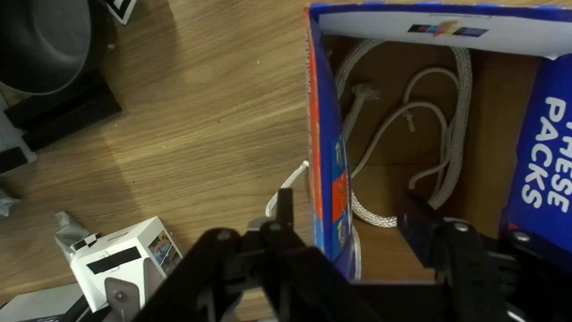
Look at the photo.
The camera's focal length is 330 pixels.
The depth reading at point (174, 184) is 46.7 cm.
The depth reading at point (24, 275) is 57.4 cm.
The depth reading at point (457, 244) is 10.8 cm.
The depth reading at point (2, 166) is 42.6 cm.
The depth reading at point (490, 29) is 16.8 cm.
